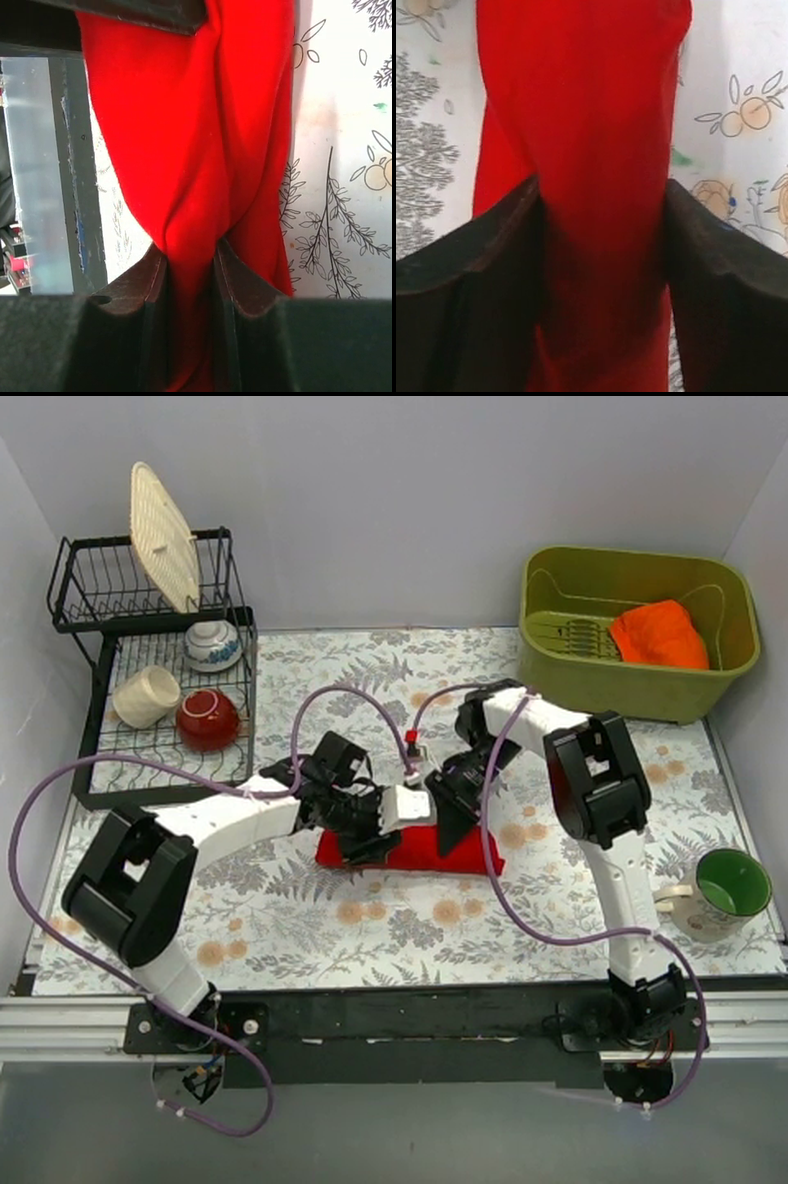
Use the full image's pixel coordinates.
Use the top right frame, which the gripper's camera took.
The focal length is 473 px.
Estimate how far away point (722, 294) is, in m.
0.06
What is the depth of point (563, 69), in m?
0.12
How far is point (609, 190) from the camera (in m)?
0.13
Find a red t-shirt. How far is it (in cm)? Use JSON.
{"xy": [581, 18], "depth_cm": 12.2}
